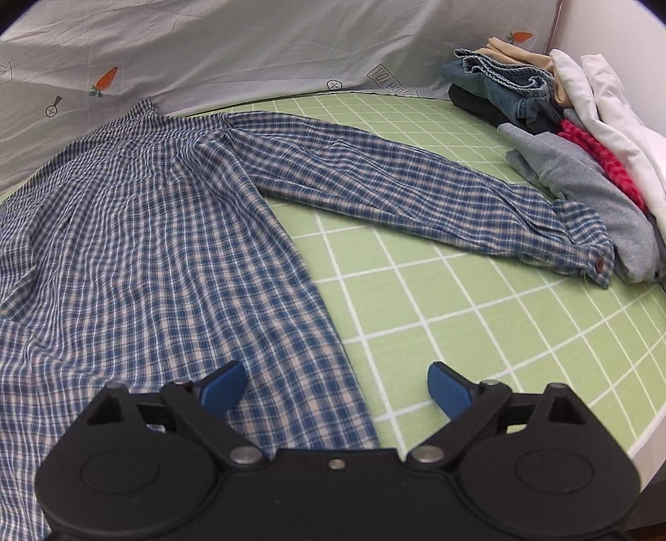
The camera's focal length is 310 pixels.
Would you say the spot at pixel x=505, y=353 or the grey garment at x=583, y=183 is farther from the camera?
the grey garment at x=583, y=183

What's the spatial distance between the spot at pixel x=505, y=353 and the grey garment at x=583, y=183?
8.4in

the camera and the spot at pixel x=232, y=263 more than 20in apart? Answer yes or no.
no

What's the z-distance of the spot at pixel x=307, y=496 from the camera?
1.8in

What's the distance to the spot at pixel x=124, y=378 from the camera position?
5.6in

